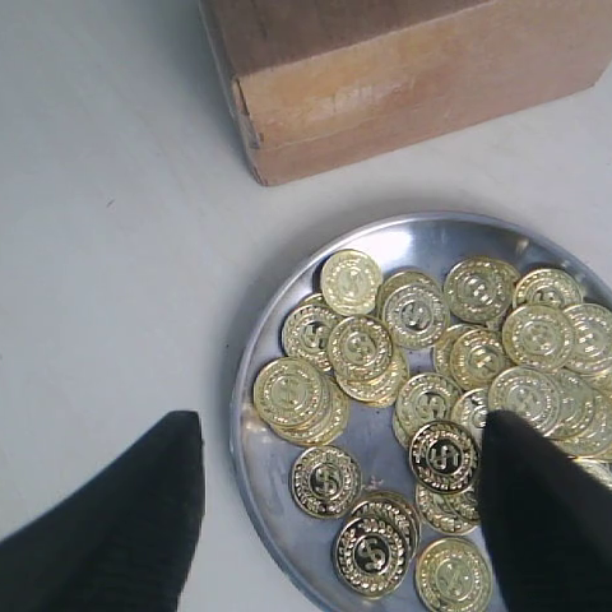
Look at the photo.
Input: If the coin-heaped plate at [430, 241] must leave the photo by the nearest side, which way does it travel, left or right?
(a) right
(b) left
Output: a
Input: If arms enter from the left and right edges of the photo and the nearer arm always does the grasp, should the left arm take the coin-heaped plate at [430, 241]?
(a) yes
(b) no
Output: b
